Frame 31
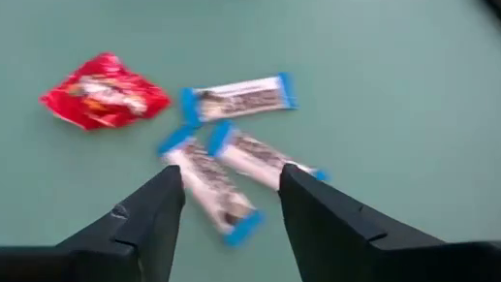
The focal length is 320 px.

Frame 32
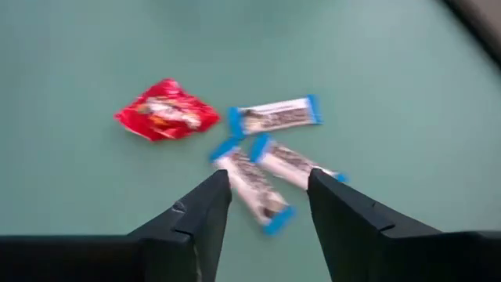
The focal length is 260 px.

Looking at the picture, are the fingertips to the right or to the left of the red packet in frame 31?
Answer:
right
